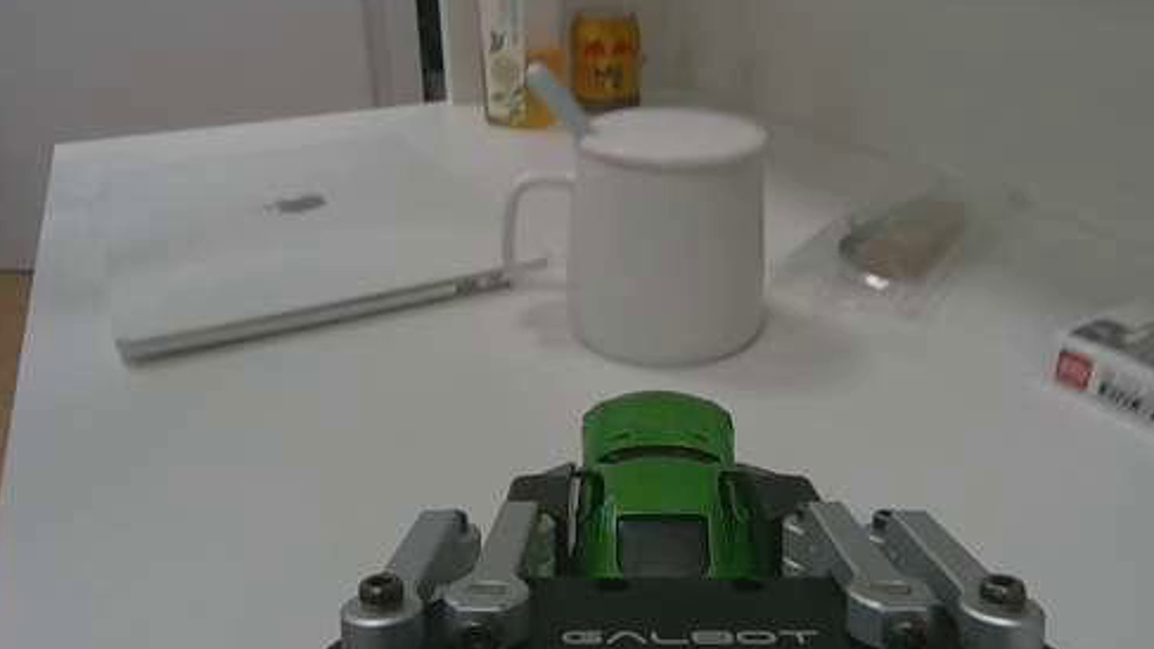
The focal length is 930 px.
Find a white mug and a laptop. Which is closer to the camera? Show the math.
White mug: at (667, 235), depth ≈ 39.1 cm
Laptop: at (292, 249), depth ≈ 51.1 cm
Compare the depths: 39.1 < 51.1
Closer: white mug
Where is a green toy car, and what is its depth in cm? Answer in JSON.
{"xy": [667, 484], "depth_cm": 19.8}
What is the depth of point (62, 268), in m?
0.524
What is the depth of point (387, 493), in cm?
32.6
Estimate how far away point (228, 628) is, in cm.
26.7
